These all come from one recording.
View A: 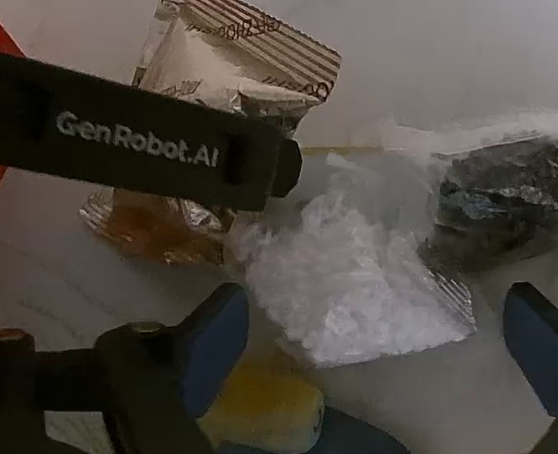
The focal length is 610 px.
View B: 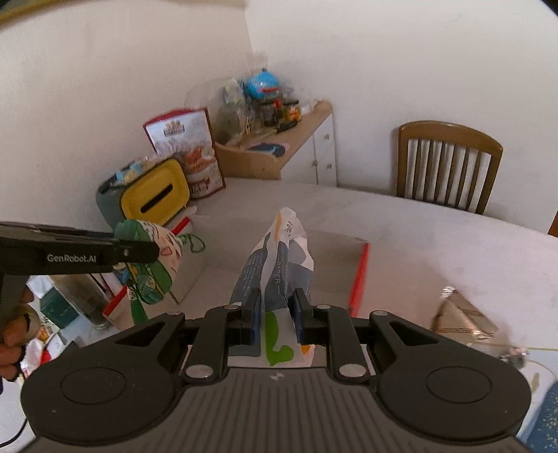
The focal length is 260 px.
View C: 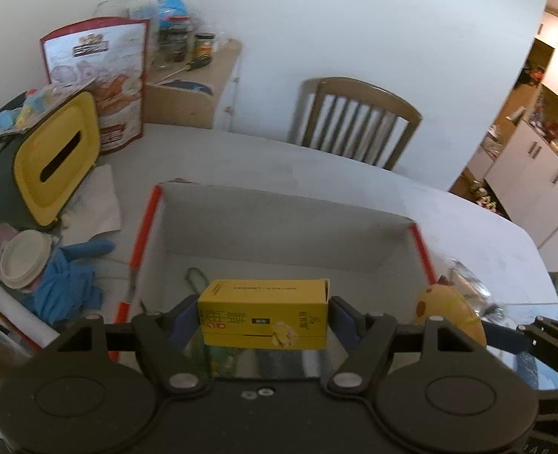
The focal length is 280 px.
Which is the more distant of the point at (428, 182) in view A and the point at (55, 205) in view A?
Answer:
point at (55, 205) in view A
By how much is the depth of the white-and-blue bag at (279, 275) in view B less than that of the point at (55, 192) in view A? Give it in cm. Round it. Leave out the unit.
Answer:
13
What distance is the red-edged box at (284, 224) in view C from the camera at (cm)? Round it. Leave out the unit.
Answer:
29
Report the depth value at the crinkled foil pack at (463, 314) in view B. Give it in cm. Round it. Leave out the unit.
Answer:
25
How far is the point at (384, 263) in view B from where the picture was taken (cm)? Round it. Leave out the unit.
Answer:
40
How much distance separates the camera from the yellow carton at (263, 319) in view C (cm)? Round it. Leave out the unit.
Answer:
13
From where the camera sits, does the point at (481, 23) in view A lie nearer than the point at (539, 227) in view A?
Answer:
No.
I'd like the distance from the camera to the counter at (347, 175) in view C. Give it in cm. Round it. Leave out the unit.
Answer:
51
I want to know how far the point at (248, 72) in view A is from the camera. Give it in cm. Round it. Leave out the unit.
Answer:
18
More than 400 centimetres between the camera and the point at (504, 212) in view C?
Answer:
No.
